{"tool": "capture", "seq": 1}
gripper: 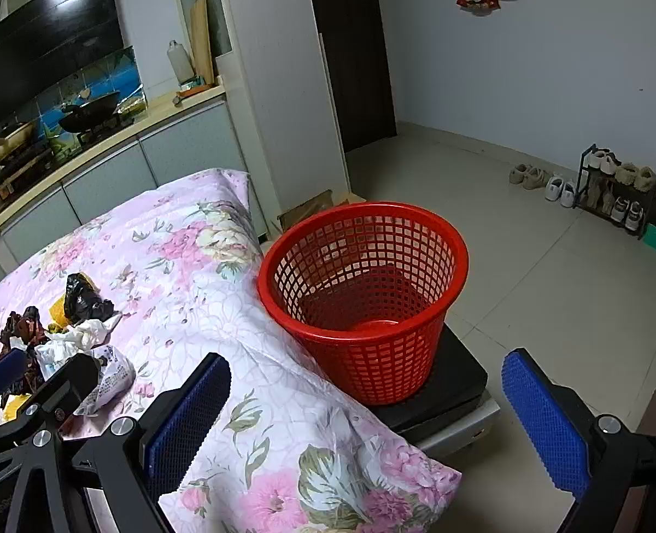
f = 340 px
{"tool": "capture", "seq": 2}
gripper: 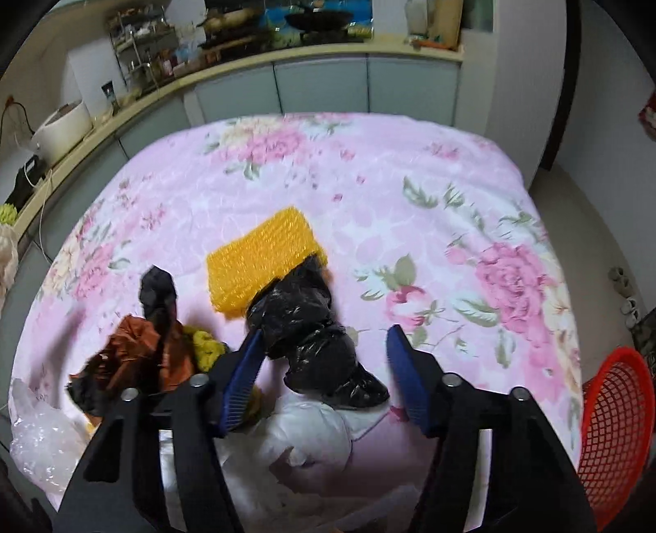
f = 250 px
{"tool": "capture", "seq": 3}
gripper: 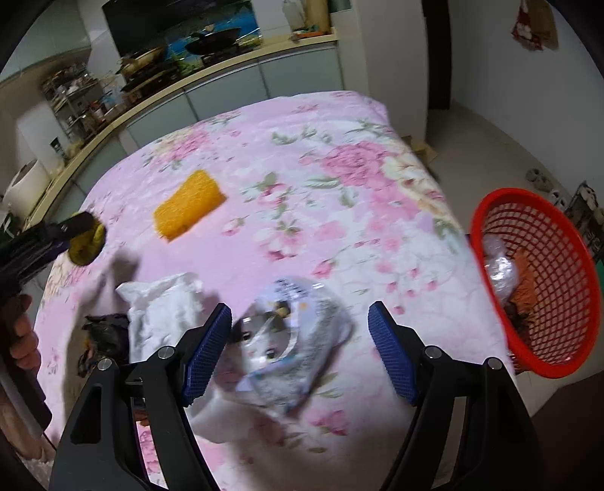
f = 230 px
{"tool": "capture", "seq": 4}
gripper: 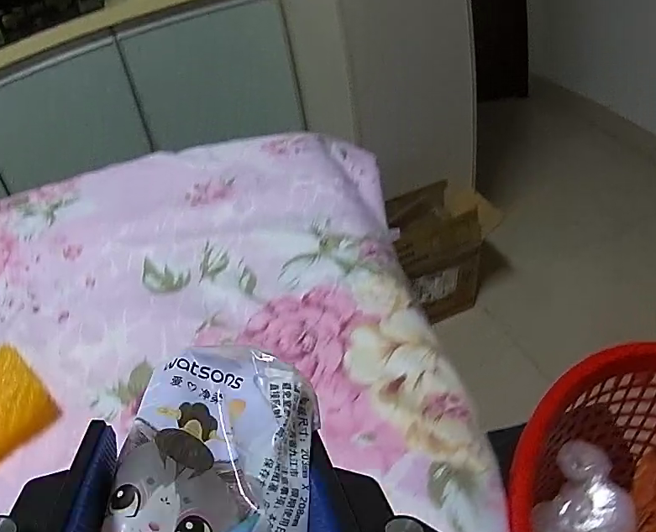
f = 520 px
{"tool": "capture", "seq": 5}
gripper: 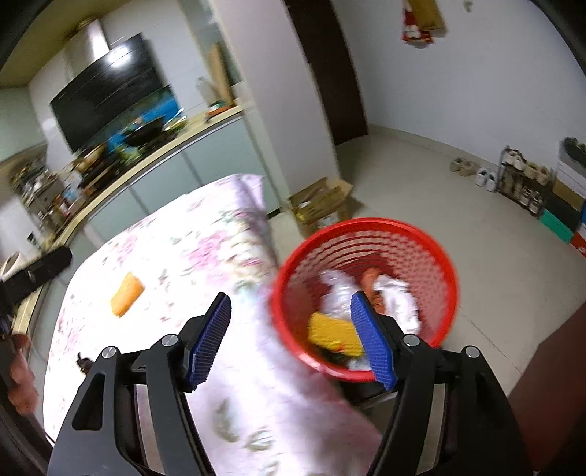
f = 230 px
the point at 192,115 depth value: 1385 millimetres
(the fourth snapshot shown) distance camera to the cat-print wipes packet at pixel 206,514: 90 millimetres
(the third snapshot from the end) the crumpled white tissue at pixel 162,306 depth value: 120 millimetres
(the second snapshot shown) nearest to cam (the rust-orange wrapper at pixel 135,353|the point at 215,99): The rust-orange wrapper at pixel 135,353
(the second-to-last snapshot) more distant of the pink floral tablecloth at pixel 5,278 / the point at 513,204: The point at 513,204
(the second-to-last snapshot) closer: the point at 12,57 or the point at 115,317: The point at 115,317
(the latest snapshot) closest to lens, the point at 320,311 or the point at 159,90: The point at 320,311
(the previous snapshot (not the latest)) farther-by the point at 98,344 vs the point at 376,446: 68 millimetres
